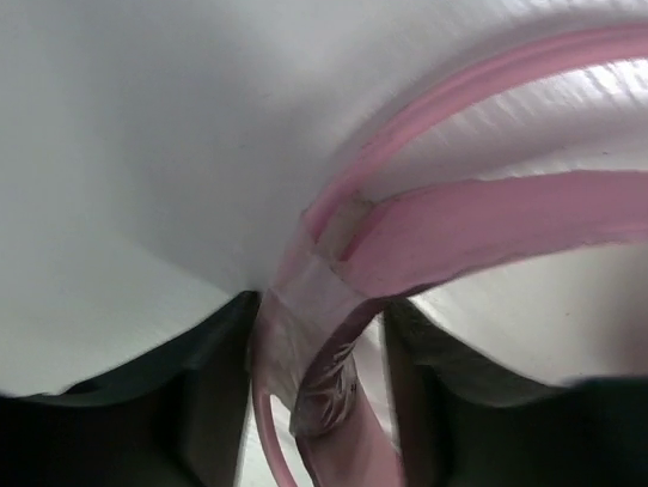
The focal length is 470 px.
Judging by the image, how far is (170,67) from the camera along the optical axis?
0.386 feet

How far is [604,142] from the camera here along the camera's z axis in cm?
12.1

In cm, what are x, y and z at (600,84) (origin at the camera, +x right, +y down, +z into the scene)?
(6.9, -4.0, 11.4)

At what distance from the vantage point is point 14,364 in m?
0.171

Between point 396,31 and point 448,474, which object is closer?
point 448,474

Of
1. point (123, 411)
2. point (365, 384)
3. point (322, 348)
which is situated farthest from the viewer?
point (365, 384)

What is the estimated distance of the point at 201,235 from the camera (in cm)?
14.1

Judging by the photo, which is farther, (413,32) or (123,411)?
(413,32)

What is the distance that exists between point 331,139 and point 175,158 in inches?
1.71

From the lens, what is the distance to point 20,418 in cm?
4.4

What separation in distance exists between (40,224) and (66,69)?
0.160 ft

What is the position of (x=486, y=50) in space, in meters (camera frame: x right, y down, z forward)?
(0.039, -0.046, 0.111)

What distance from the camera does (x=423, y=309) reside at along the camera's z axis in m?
0.150

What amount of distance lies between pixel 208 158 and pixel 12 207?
6.3 cm

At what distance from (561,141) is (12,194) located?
154 mm

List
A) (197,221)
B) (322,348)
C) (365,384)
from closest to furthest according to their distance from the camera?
(322,348), (197,221), (365,384)

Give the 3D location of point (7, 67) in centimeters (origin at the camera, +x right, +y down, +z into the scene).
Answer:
(-8.0, -4.4, 12.0)

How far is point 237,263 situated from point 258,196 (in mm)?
24

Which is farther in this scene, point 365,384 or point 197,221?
point 365,384

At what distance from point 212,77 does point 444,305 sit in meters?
0.096

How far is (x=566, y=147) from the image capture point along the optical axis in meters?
0.122

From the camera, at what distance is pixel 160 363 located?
0.087 metres

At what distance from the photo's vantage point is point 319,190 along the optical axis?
132 mm
